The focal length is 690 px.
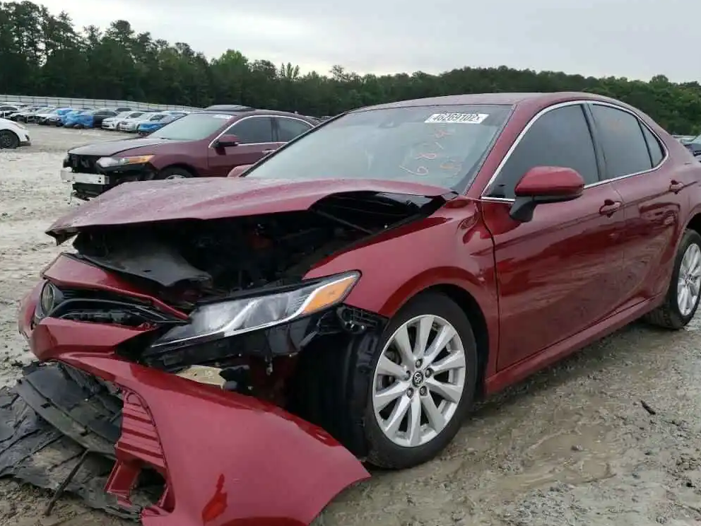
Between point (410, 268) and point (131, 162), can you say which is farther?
point (131, 162)

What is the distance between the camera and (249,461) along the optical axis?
6.53 ft

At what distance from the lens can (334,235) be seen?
2897 millimetres

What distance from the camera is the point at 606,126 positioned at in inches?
160

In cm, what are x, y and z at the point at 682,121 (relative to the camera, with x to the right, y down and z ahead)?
(3697, -1566, 7668)

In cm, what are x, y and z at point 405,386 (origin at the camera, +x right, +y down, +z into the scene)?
(22, 48, 266)

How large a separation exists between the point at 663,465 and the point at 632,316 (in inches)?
53.3

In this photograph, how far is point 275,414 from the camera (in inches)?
83.9

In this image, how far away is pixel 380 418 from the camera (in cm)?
260

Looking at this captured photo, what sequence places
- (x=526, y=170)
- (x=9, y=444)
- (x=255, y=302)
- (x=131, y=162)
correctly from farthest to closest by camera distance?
(x=131, y=162) > (x=526, y=170) > (x=9, y=444) > (x=255, y=302)

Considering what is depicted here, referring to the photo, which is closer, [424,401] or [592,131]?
[424,401]

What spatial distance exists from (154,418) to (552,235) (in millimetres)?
2069

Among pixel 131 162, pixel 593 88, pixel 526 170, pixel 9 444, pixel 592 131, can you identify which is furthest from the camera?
pixel 593 88

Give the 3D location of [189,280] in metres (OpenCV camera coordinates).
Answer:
(-0.56, 0.06, 2.41)

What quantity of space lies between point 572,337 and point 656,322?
1.47m

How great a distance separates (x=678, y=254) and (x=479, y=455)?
235 cm

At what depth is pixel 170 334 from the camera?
230 cm

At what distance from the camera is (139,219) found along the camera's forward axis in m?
2.46

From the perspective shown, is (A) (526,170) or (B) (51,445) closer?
(B) (51,445)

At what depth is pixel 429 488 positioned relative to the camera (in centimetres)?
267

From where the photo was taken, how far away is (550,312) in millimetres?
3306

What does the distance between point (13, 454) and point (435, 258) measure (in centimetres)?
181

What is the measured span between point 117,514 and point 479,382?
1.56m
